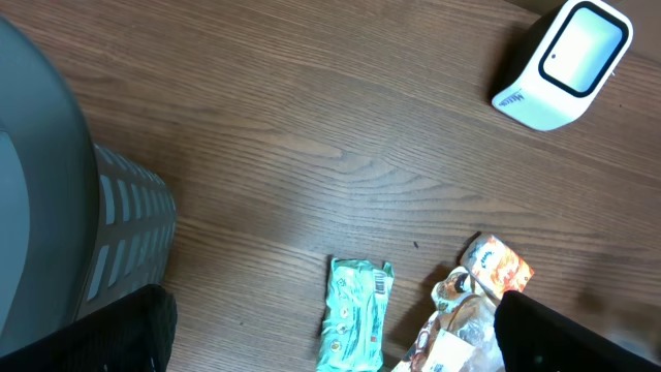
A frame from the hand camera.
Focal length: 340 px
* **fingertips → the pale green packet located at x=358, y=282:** 28.4 cm
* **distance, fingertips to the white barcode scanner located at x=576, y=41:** 42.0 cm
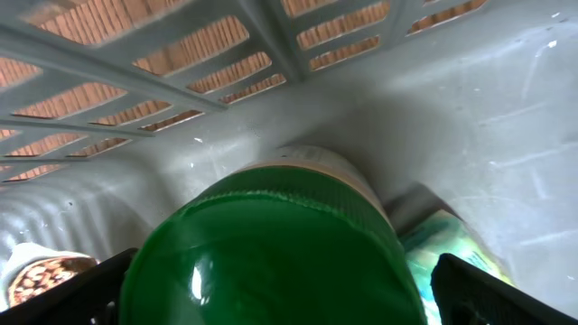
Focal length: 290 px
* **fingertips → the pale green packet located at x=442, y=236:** 7.3 cm
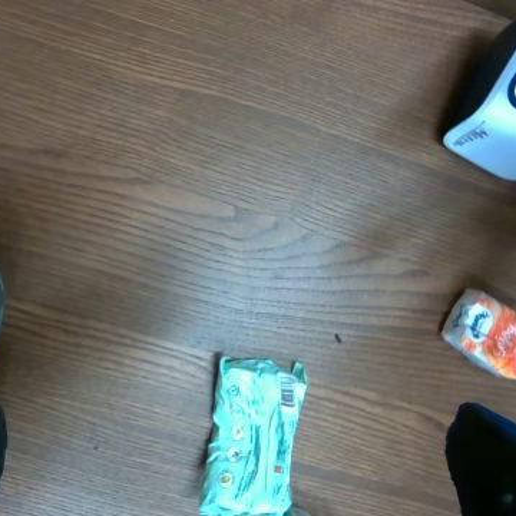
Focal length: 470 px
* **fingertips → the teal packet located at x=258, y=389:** 28.6 cm
